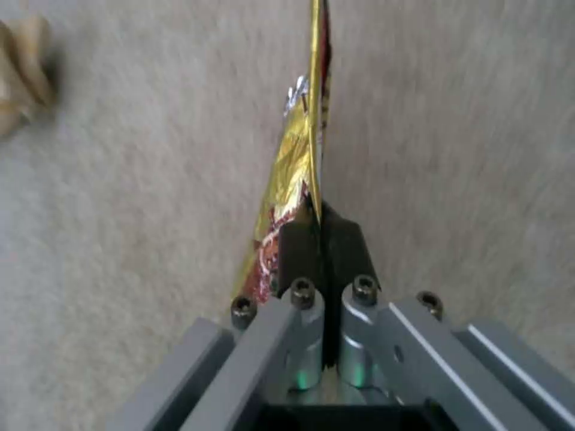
depth of the surface at (2,319)
Answer in centimeters. Answer in JSON. Answer: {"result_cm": 23.9}
depth of the surface at (140,319)
Answer in centimeters. Answer in JSON. Answer: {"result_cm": 19.7}
depth of the surface at (493,73)
Answer in centimeters. Answer in JSON. Answer: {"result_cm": 15.5}
depth of the surface at (38,291)
Answer in centimeters. Answer in JSON. Answer: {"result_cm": 23.2}
